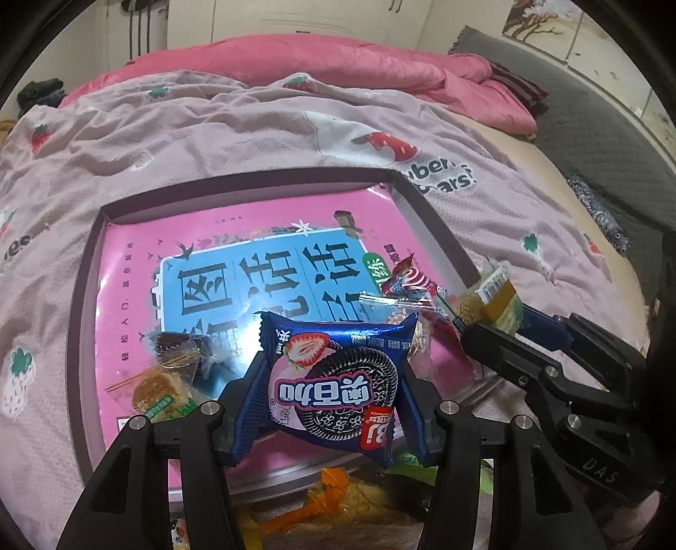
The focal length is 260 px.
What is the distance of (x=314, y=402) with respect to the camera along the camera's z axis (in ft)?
0.297

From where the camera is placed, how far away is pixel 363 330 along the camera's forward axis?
9.3cm

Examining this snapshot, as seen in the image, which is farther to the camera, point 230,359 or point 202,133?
point 202,133

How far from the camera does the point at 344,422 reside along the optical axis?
0.296 feet

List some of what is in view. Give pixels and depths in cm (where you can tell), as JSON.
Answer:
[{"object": "blue strawberry sandwich-cookie packet", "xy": [338, 380], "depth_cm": 9.1}, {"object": "red-striped candy", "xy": [407, 281], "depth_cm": 18.5}, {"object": "shallow box lid", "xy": [80, 304]}, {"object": "wrapped pastry", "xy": [158, 391], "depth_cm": 9.3}, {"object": "dark wrapped sweet", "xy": [179, 345], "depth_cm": 11.8}]

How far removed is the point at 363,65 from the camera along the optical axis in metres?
0.487

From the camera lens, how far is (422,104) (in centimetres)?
42.4

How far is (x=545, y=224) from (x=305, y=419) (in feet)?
1.334

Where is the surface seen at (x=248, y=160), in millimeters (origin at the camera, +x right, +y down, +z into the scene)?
(-96, -145, 258)

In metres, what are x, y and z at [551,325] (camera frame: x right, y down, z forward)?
(0.127, 0.021, 0.112)

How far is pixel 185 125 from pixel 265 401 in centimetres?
36.9

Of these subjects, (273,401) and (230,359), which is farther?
(230,359)

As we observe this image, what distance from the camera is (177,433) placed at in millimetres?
65

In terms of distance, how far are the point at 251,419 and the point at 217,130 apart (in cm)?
33.4

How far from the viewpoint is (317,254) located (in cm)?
20.4

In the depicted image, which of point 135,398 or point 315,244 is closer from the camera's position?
point 135,398

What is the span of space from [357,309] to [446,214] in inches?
6.64
